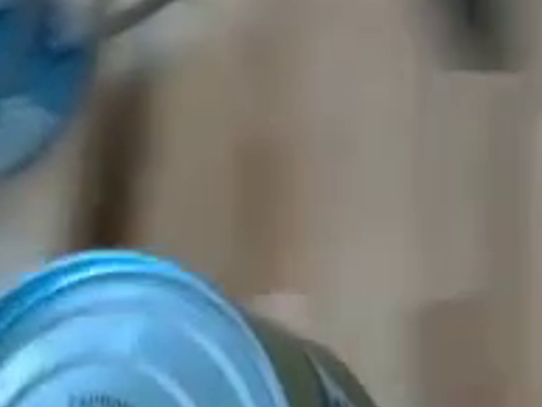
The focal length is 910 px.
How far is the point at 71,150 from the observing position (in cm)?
35.1

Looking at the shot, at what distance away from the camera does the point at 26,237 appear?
0.34 metres

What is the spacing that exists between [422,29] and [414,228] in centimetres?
7.5

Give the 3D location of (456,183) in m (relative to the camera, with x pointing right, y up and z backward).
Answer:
(0.055, 0.005, -0.279)

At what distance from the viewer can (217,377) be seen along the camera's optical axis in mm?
119

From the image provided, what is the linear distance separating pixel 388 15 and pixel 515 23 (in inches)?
2.11

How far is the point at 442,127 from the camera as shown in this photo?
29.3cm

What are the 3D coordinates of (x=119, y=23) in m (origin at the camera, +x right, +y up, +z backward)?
(-0.075, 0.087, -0.456)

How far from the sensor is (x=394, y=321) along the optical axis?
10.68 inches

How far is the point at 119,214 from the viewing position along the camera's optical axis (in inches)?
15.39

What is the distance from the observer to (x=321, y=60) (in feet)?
1.13

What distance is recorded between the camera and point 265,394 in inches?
4.50

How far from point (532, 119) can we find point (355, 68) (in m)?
0.08

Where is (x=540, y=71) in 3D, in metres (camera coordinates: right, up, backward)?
(0.079, 0.038, -0.276)

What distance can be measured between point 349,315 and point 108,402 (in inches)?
6.40

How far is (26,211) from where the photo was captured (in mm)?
352
